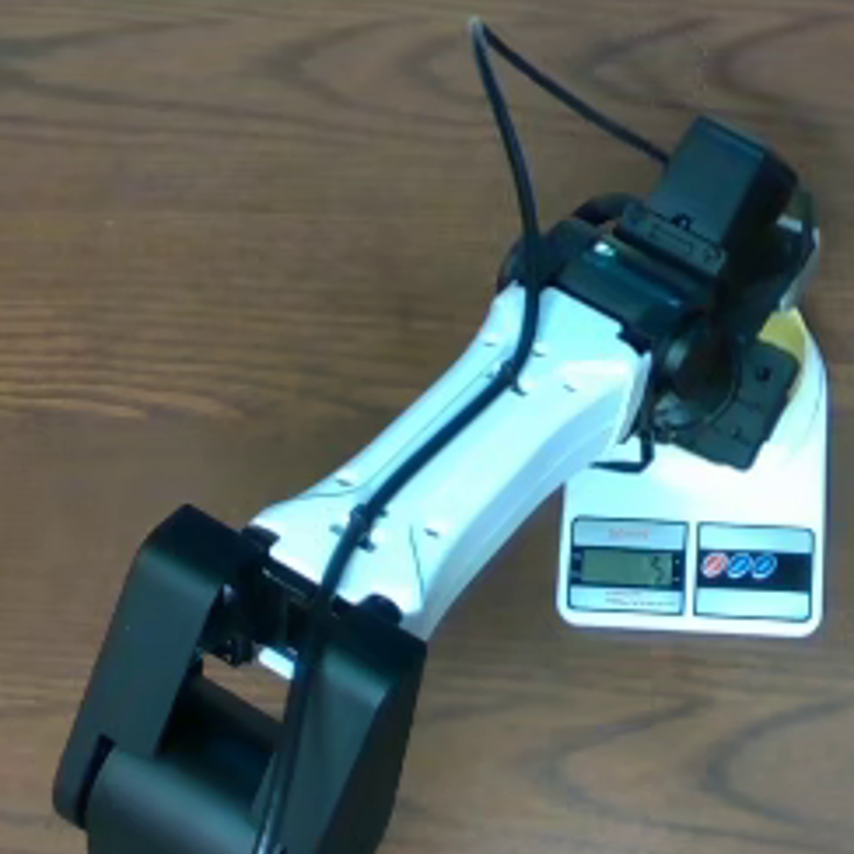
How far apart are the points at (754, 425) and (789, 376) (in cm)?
2.9
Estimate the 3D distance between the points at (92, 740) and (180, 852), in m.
0.045
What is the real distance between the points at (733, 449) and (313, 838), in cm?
37.0
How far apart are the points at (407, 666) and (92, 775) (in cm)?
11.8
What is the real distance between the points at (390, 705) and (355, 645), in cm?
2.1
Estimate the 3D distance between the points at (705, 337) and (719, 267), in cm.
4.7
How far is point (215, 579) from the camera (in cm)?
47.7
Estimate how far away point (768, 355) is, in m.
0.790
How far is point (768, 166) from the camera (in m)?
0.694
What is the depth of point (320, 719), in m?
0.471
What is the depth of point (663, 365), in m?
0.636
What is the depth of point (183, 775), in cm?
50.0
